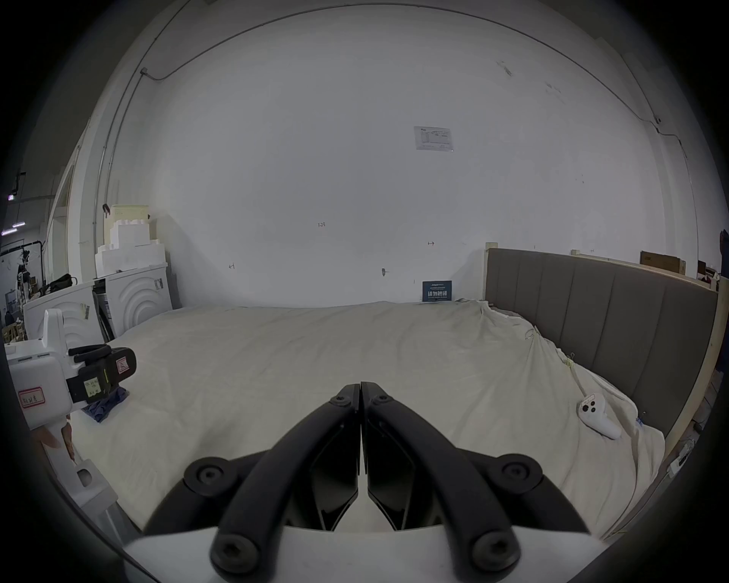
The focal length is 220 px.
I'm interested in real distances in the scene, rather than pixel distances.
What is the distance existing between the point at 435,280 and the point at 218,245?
1.41 m

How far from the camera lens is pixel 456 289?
1196mm

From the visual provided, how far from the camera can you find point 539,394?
34.7 cm

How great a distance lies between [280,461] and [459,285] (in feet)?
4.22

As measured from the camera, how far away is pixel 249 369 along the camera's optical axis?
544mm

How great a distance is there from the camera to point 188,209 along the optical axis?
1.17 m

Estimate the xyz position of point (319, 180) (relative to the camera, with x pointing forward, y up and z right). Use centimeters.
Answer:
(110.5, 63.4, -25.5)

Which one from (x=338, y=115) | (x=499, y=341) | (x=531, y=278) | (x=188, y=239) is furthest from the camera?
(x=188, y=239)

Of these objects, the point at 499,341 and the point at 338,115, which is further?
the point at 338,115

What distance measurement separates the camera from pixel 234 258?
4.034ft

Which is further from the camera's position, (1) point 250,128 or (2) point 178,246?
(2) point 178,246

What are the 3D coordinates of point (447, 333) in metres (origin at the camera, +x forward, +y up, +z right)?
(0.725, -0.146, 0.296)

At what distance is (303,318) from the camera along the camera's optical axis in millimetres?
979

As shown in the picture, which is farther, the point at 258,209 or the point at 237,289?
the point at 237,289

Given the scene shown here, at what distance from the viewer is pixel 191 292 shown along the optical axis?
130.0cm

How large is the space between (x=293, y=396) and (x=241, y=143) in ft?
4.96

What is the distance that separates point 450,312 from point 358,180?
0.85 metres

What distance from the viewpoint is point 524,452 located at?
0.764 feet

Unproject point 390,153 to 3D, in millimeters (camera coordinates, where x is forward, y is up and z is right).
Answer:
(1049, 779, 144)

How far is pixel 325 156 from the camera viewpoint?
106.9 centimetres

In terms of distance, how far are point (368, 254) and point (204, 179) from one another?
1293 millimetres

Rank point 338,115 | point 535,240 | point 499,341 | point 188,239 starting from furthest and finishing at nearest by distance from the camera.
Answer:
1. point 188,239
2. point 535,240
3. point 338,115
4. point 499,341

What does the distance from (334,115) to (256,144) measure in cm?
52.3
